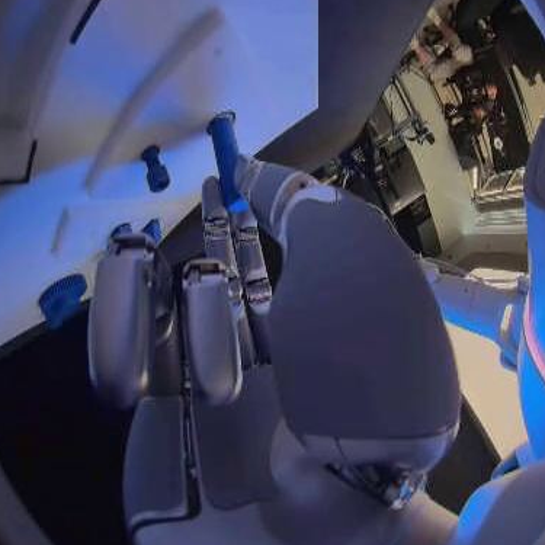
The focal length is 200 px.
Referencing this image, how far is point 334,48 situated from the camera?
10.8 cm

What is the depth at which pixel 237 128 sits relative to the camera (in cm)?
14.1

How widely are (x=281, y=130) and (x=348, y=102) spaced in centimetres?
12.2

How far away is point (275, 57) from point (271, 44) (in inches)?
0.48

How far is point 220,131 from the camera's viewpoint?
11.0cm

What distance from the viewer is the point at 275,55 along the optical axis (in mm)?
91

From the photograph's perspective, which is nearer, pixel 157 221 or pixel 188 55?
pixel 188 55

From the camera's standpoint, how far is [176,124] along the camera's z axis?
9.4 centimetres

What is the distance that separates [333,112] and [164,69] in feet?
0.811

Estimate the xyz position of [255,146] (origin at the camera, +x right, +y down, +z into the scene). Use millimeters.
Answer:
(-21, -109, 193)

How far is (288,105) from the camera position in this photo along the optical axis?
0.511 ft

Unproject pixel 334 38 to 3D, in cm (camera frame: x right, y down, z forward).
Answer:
(4.3, -13.7, 9.6)

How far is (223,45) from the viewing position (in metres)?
0.067

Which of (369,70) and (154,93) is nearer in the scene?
(154,93)

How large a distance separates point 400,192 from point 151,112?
1.588 m

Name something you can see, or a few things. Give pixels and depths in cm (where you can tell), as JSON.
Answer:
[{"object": "board", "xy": [194, 2]}, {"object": "blue peg", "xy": [224, 151], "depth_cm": 11.2}]

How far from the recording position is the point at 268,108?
0.142 m

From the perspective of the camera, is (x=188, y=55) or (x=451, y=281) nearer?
(x=188, y=55)
